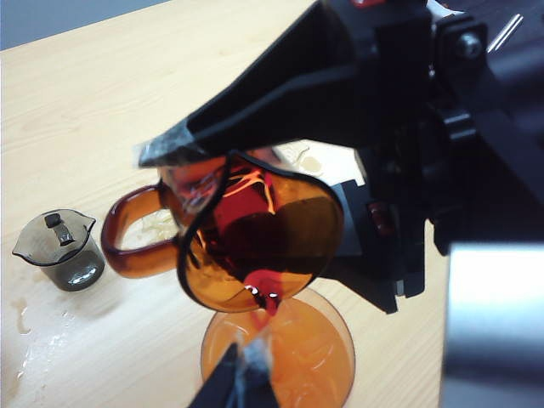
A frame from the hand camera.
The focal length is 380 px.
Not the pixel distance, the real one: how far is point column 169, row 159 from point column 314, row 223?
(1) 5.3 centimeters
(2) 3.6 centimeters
1
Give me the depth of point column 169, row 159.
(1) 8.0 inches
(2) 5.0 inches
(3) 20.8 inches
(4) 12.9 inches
2
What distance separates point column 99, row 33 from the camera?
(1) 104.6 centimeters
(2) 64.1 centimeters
2
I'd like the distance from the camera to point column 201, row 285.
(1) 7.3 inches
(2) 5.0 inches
2
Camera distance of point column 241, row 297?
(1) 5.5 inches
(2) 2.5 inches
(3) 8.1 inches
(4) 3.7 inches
1
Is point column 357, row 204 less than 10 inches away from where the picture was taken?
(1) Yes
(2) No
1
